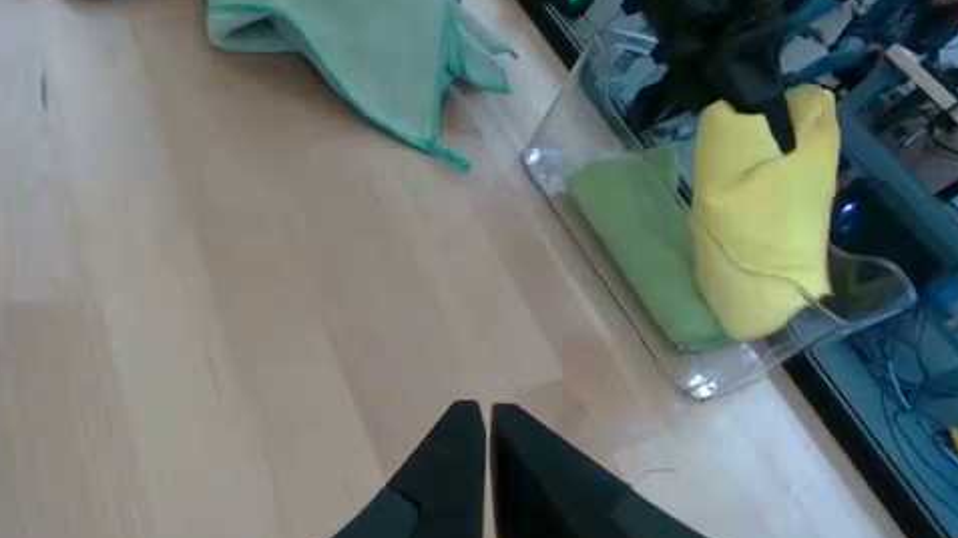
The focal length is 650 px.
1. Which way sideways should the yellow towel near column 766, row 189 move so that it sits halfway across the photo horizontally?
left
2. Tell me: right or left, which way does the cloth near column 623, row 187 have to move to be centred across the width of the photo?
left
